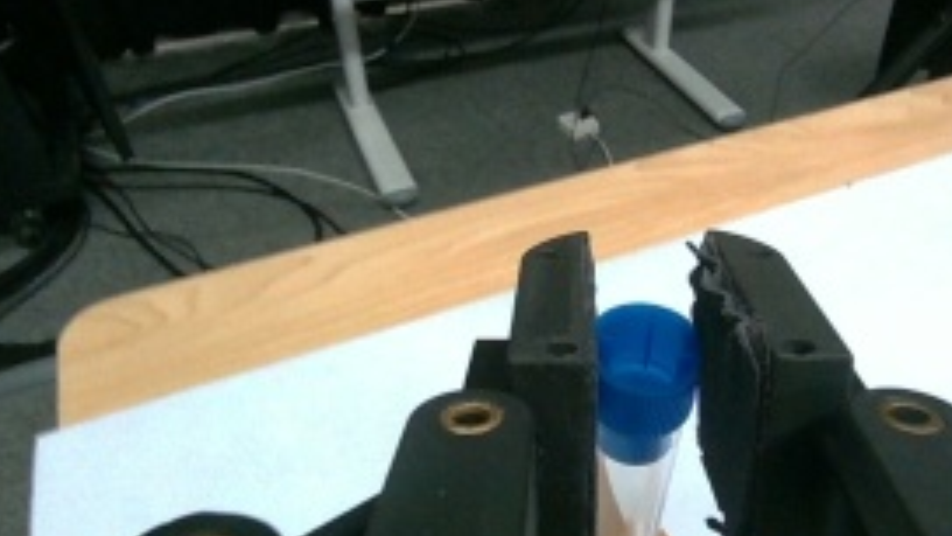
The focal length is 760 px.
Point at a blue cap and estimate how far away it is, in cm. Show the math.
Position in the image: (649, 341)
Opposite edges: (646, 305), (651, 459)
Span in pixels = sqrt((651 - 646)^2 + (459 - 305)^2) = 154 px
Physical span: about 2.0 cm
Distance from the camera = focal length * physical span / span in pixels = 760 * 2.0 / 154 = 9.9 cm
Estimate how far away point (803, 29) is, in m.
2.084
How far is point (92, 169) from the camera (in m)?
1.449
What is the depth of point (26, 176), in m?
1.187
